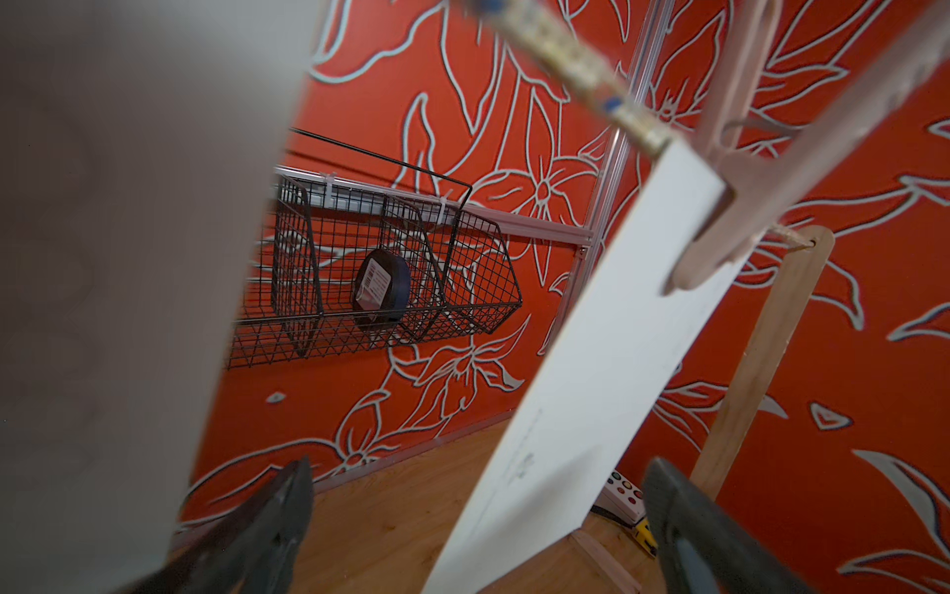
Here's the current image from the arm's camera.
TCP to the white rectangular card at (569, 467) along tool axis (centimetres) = 2.1
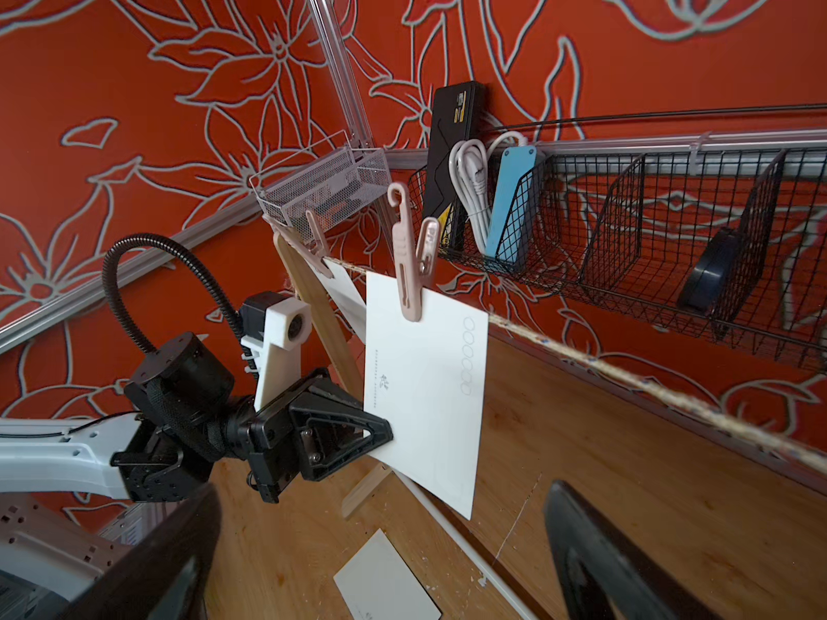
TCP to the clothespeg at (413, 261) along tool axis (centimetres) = 12.0
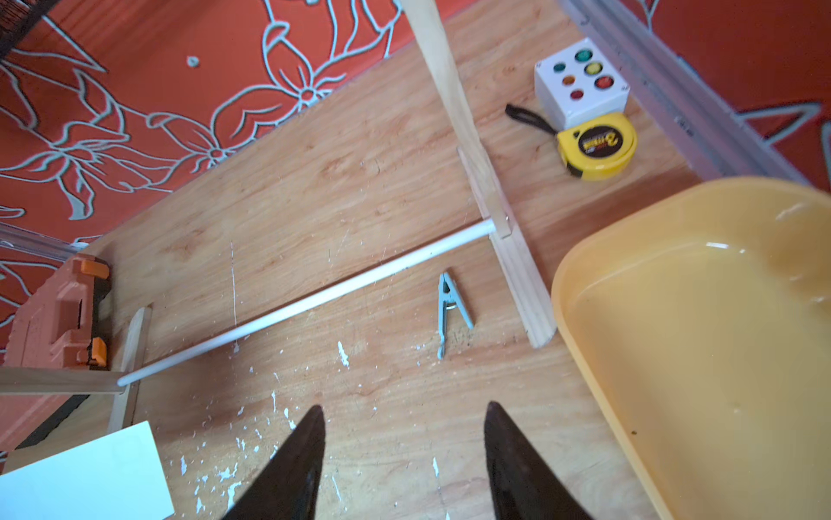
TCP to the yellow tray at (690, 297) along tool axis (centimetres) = 12.4
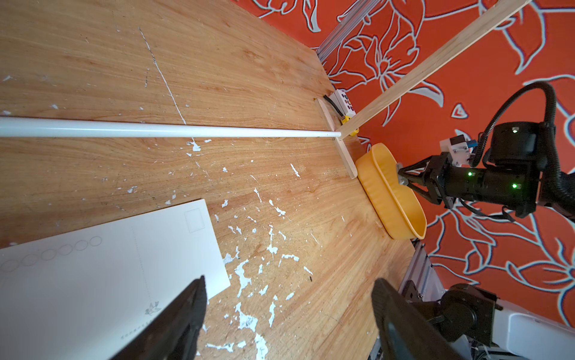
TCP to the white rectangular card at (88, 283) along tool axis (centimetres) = 3.7
